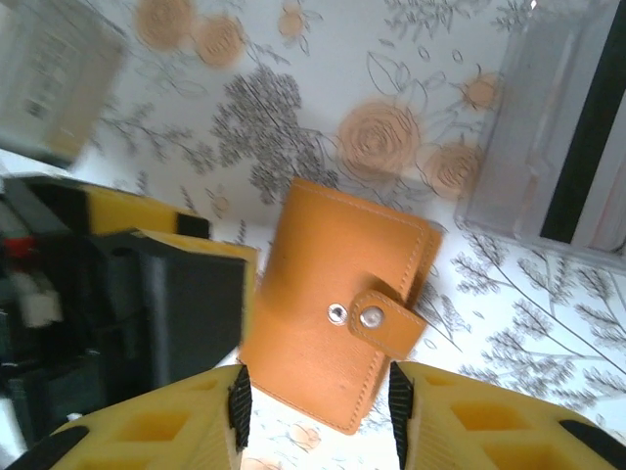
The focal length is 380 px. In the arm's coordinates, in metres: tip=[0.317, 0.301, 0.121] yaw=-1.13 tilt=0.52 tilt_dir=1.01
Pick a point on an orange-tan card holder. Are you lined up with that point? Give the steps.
Orange-tan card holder: at (350, 259)
Spot straight below the gripper: (366, 320)
Error right in the picture ≈ -0.009 m
Error up in the picture ≈ 0.024 m
Picture right, in the arm's axes = (cos(yaw), sin(yaw)) = (cos(-1.13), sin(-1.13)) = (0.427, -0.904)
Picture up, in the arm's axes = (-sin(yaw), cos(yaw)) = (0.904, 0.427)
Move = error right × picture right + error up × picture up = -0.009 × (0.427, -0.904) + 0.024 × (0.904, 0.427) = (0.018, 0.018) m
New position = tip + move = (0.317, 0.301) + (0.018, 0.018) = (0.335, 0.319) m
Length of the move = √(0.018² + 0.018²) = 0.025 m
Lined up (within 0.02 m)? 0.025 ≥ 0.02, so no
